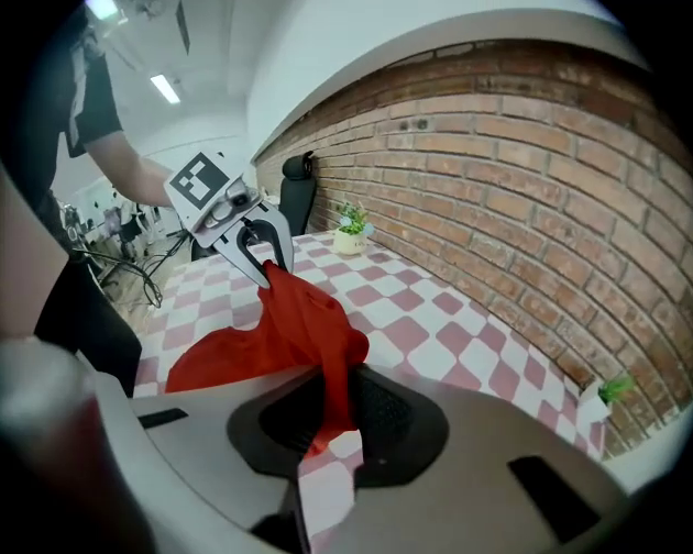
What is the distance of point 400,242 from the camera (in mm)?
590

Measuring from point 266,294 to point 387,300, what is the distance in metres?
0.285

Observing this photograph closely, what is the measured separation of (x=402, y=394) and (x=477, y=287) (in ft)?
1.555

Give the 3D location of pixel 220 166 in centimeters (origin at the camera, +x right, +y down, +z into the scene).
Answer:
(-14.4, -12.9, 14.3)

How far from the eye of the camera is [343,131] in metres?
0.646

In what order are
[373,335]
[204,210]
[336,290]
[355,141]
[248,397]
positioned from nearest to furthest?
[248,397] < [204,210] < [373,335] < [336,290] < [355,141]

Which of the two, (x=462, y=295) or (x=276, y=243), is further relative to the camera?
(x=462, y=295)

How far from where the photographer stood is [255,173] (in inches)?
128.28

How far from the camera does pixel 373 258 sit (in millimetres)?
579

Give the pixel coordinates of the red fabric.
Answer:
(294,320)

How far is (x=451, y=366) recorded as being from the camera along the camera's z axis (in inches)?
9.93

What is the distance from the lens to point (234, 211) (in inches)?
7.01

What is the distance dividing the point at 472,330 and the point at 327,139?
107.1cm

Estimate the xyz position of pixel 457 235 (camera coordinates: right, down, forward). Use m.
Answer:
(0.310, -0.117, 0.411)

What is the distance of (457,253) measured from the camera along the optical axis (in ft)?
1.388

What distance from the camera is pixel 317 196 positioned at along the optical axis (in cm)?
103.9

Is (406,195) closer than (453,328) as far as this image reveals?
No

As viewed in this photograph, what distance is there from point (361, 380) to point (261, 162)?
11.435 ft
